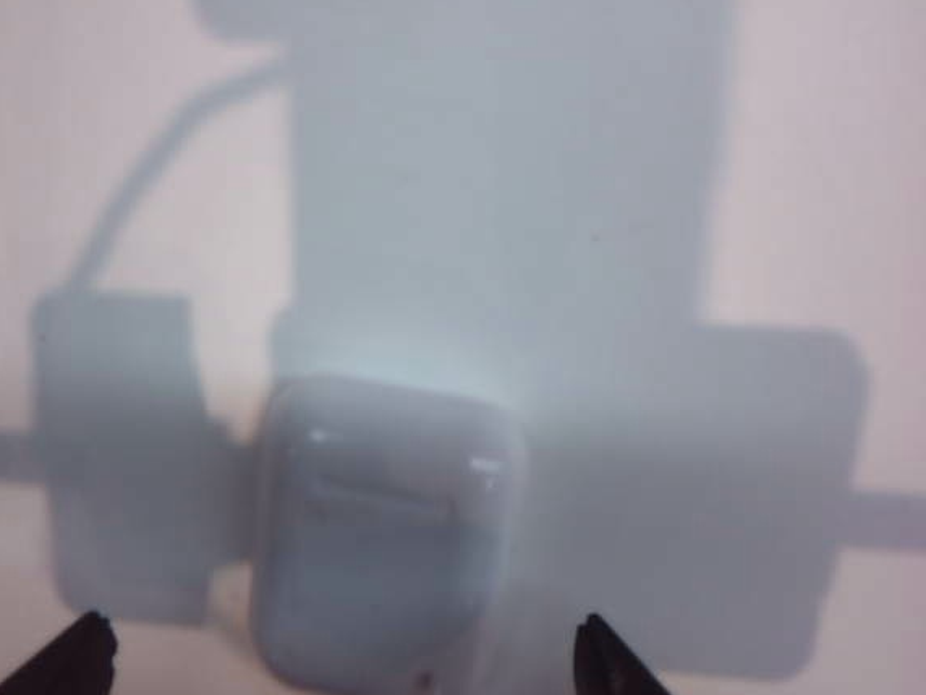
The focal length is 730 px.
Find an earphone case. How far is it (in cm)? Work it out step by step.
Position in the image: (384, 537)
Endpoints: (255, 518), (498, 564)
Span in pixels = sqrt((498 - 255)**2 + (564 - 518)**2) = 247 px
Real span ~ 4.4 cm
Distance = focal length * real span / span in pixels = 730 * 4.4 / 247 = 13.0 cm
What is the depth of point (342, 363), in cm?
13.2
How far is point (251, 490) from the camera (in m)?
0.140
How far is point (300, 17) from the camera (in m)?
0.120
